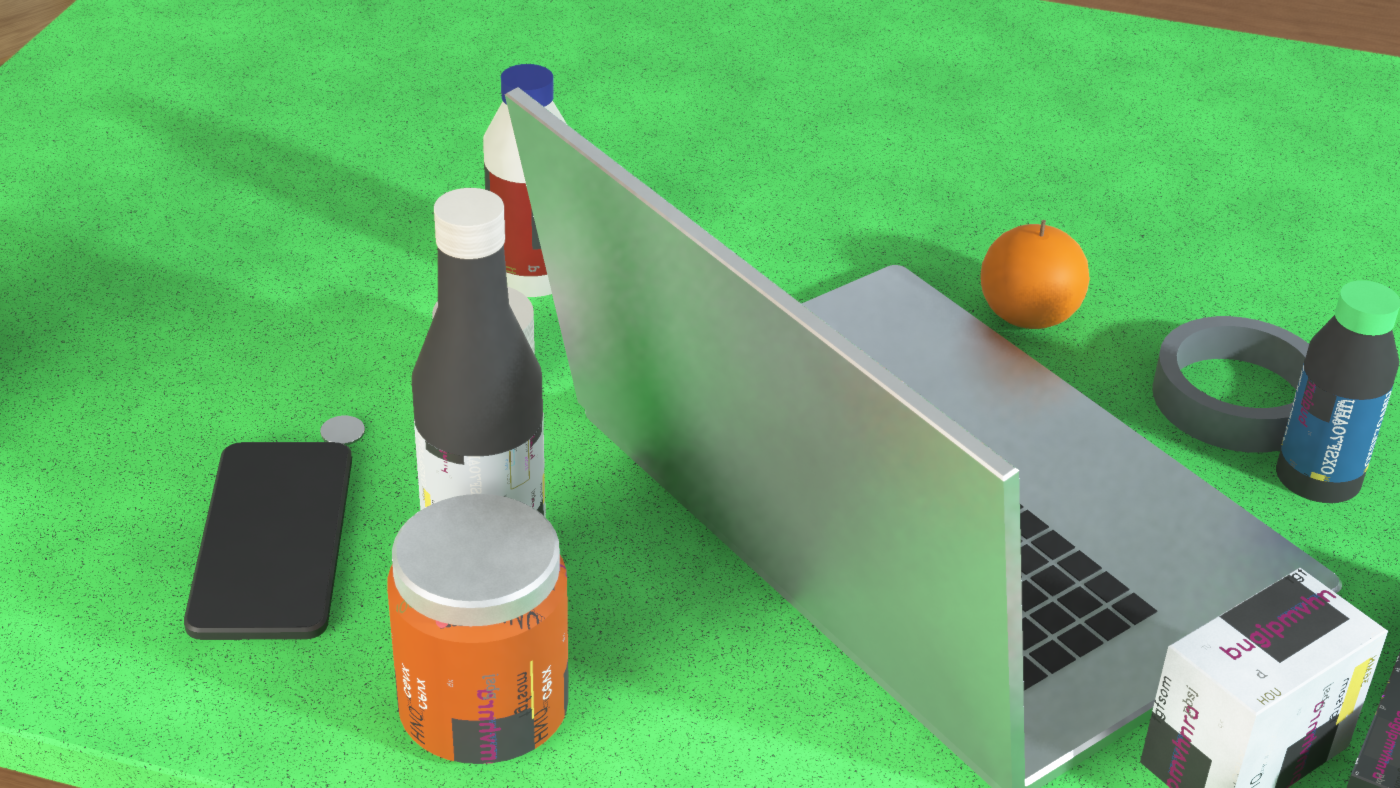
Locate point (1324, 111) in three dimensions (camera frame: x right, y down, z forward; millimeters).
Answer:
(438, -198, 1425)

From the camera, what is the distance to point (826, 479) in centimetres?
90.4

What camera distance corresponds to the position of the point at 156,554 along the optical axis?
103.7 cm

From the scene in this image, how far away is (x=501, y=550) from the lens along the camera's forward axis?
35.24 inches

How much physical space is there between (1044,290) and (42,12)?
1.26 m

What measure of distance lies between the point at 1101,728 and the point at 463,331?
34.8 centimetres

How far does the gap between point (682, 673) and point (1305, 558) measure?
32.9 cm

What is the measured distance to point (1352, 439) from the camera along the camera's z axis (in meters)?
1.07

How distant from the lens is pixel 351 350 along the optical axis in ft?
3.86

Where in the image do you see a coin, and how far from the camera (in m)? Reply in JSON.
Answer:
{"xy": [342, 430], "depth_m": 1.116}

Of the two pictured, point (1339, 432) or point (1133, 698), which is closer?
point (1133, 698)

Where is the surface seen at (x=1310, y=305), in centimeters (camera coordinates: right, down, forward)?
(37.2, -5.4, 124.0)

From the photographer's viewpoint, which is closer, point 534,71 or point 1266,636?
point 1266,636

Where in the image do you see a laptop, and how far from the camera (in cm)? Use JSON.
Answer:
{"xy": [893, 472], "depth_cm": 84.3}

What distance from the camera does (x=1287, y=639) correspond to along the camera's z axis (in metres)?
0.90

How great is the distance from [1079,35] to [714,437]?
64.7cm

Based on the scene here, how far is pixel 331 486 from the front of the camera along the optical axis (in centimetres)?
107.0

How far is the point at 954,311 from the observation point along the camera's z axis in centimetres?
120.3

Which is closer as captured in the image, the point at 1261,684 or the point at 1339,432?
the point at 1261,684
